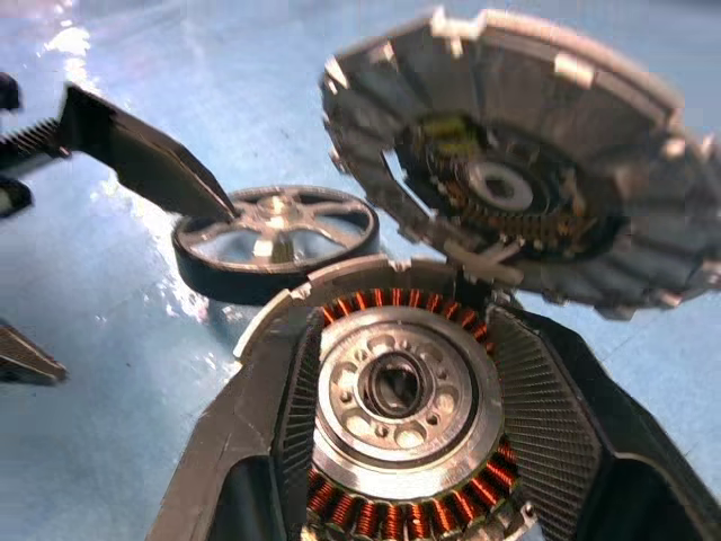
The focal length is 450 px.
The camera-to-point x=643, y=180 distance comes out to 2.9 inches.
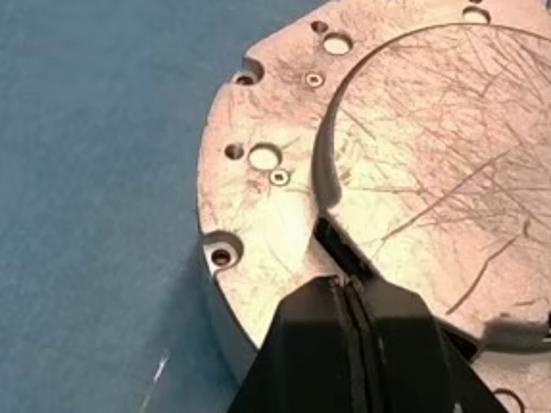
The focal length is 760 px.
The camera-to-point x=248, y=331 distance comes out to 4.3 inches.
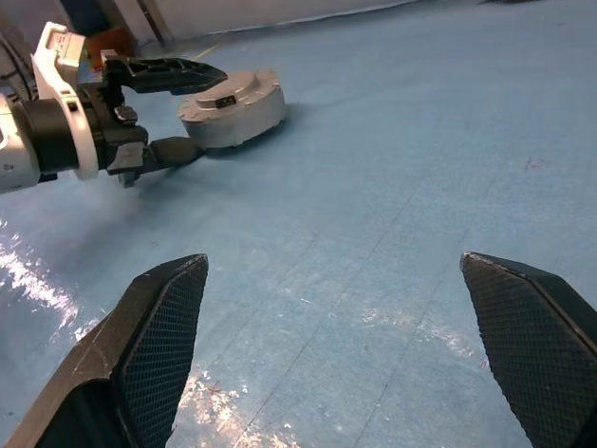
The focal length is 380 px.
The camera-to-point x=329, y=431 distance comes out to 5.6 inches.
